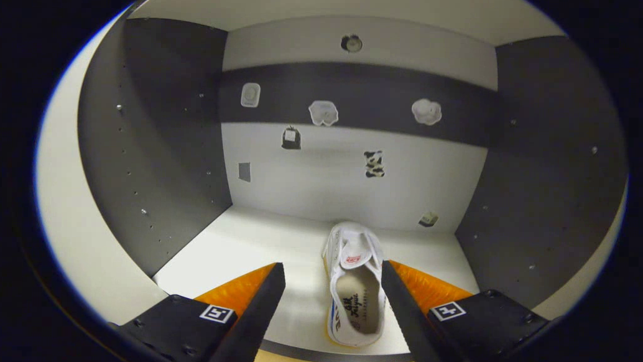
how far away is the surface at <229, 249> from the camera in this shot
[cm]
Answer: 28.6 centimetres from the camera.
Depth reading at the surface at <446, 112>? [cm]
Answer: Looks like 23.6 centimetres.
What's the camera depth reading for the surface at <327, 276>? [cm]
Answer: Close to 25.0 centimetres.
depth from camera for the surface at <405, 280>
[cm]
Answer: Approximately 10.5 centimetres.
Depth estimate for the surface at <460, 106>, please. [cm]
Answer: Maybe 22.5 centimetres.
Report the depth value at the surface at <381, 147>. [cm]
Answer: Approximately 28.7 centimetres.
From this vantage point, how far off is the surface at <433, 158>? [cm]
Answer: 27.4 centimetres or so.
